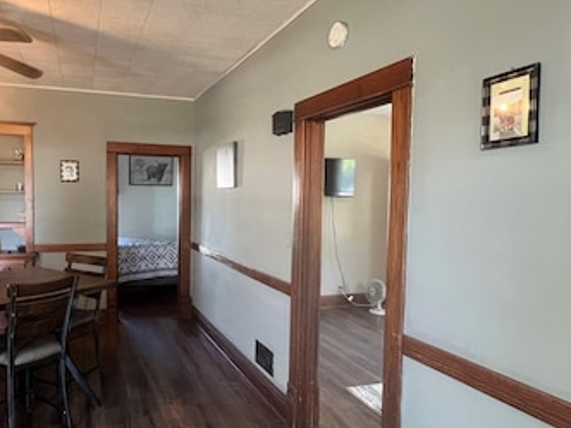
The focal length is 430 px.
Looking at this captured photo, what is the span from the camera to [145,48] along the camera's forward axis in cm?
325

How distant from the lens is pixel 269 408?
293 centimetres

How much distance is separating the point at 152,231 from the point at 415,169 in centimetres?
656

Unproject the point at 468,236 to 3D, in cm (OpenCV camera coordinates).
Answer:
(60, 8, 160)

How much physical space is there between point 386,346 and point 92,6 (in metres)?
2.46

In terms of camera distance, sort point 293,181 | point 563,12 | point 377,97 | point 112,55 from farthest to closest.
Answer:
point 112,55 → point 293,181 → point 377,97 → point 563,12

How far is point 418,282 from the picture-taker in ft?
5.94

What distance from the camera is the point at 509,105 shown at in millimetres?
1450

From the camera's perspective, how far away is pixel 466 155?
1.61m

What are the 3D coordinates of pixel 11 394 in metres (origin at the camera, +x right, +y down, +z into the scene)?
(-1.48, 0.97, 2.08)

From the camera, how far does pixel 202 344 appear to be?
13.6ft

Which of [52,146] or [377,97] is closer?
[377,97]

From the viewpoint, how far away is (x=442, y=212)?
170cm

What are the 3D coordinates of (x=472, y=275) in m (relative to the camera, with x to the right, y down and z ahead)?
(0.60, 0.21, 1.59)

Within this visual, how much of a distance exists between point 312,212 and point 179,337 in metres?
2.45

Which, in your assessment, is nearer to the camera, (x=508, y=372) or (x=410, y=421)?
(x=508, y=372)

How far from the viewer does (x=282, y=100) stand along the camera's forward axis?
9.46 feet

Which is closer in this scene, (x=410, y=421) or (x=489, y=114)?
(x=489, y=114)

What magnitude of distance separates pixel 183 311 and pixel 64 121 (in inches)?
100

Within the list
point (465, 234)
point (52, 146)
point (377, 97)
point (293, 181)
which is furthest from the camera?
point (52, 146)

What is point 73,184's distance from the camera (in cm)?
449

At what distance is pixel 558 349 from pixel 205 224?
3625 mm

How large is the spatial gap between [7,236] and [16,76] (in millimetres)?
1760
